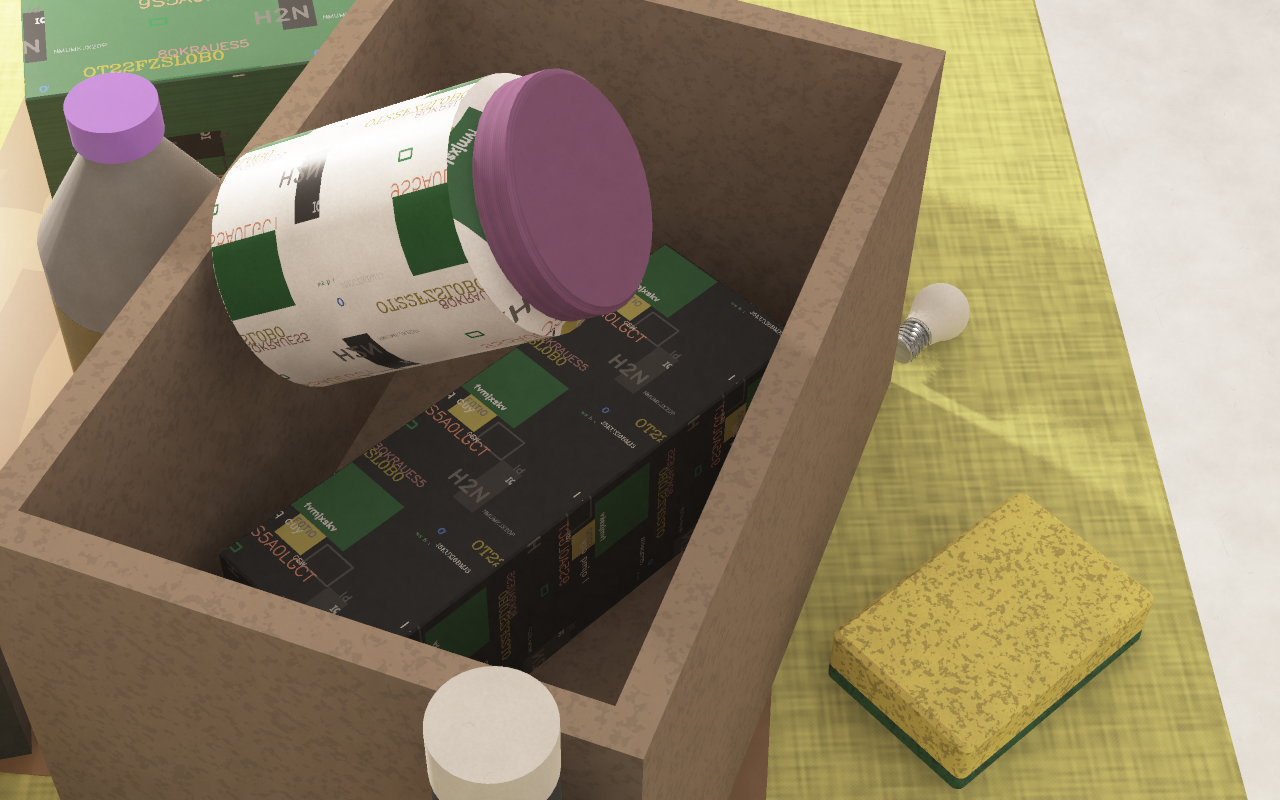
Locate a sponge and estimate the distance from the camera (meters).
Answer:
(988,638), 0.703 meters

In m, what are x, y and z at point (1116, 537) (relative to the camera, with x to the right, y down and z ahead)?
(0.182, 0.053, 0.767)

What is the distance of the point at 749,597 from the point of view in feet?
1.977

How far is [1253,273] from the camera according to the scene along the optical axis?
184.0 cm

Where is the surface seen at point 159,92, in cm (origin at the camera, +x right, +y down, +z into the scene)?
(-19.6, -12.5, 81.8)

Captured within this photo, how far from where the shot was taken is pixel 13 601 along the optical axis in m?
0.564

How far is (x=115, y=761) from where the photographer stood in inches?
24.31

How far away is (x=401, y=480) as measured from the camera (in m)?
0.678

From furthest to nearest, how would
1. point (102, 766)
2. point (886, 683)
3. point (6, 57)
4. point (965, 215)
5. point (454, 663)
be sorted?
1. point (6, 57)
2. point (965, 215)
3. point (886, 683)
4. point (102, 766)
5. point (454, 663)

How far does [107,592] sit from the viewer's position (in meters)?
0.540

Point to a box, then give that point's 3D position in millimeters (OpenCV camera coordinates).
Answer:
[532, 480], at (-36, 27, 679)

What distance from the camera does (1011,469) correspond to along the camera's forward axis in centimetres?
78.8

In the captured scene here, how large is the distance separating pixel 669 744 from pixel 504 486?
164 mm

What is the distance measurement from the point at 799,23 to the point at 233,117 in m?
0.264

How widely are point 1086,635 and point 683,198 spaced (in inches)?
8.74

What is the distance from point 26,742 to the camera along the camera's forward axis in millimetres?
689

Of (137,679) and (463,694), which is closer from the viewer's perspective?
(463,694)

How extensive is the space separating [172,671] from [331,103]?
212 millimetres

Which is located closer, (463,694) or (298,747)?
(463,694)
